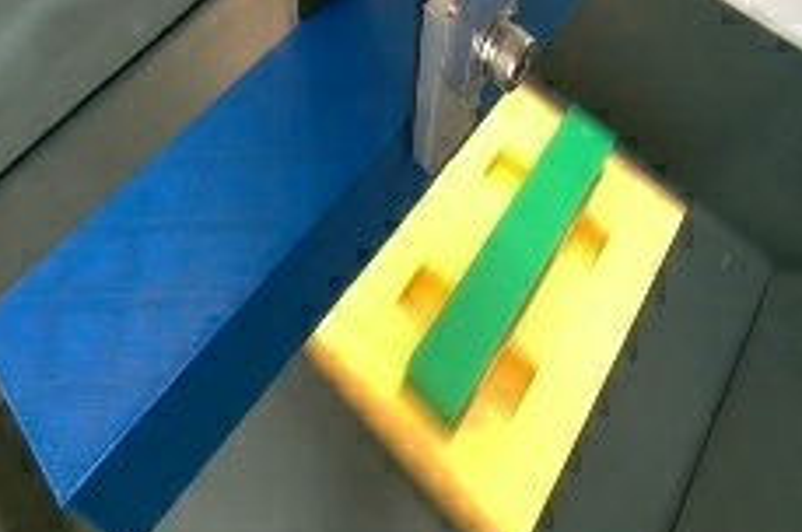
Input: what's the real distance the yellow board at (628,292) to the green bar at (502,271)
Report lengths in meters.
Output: about 0.097m
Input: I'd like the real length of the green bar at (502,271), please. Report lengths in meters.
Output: about 0.202m
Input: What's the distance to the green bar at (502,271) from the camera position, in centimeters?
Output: about 35.3cm
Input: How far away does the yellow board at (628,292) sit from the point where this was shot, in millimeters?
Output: about 374mm
